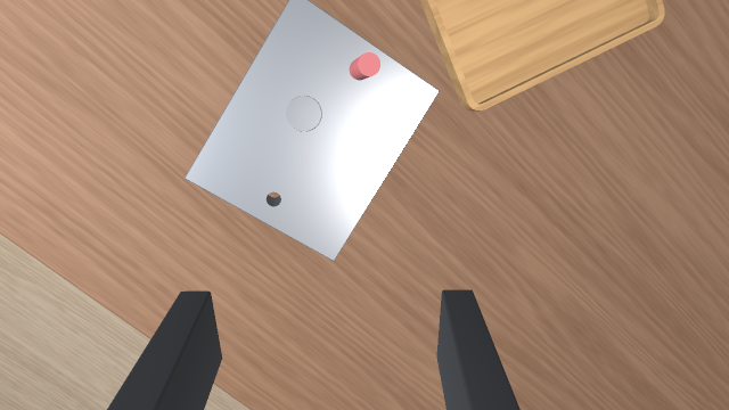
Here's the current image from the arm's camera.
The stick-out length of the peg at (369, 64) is 0.032 m.
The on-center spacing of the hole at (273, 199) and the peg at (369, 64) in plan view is 0.088 m.
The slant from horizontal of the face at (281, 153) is 0°.
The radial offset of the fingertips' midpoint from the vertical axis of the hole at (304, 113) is 0.054 m.
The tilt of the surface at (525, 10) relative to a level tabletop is 0°.
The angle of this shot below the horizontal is 76°.
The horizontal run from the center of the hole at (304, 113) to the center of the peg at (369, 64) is 0.040 m.
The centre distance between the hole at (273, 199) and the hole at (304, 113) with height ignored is 0.052 m.
